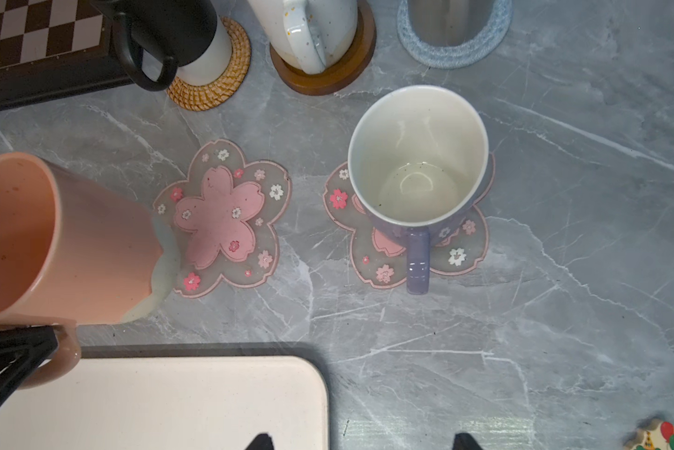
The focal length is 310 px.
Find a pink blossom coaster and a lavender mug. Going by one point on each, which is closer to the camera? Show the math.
Pink blossom coaster: pixel (222, 208), depth ≈ 31.7 cm
Lavender mug: pixel (417, 150), depth ≈ 25.3 cm
Compare the depths: 25.3 < 31.7
Answer: lavender mug
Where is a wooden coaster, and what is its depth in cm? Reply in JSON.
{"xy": [321, 84], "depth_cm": 30.8}
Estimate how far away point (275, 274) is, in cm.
29.8
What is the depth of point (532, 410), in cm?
24.1
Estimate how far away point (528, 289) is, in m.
0.254
